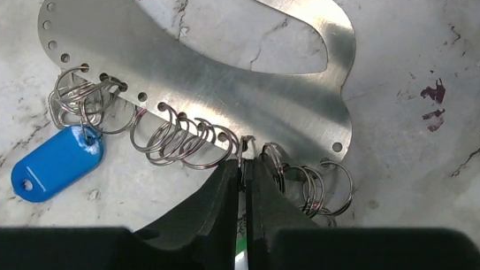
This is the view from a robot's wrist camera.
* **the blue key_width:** 0.022 metres
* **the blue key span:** 0.048 metres
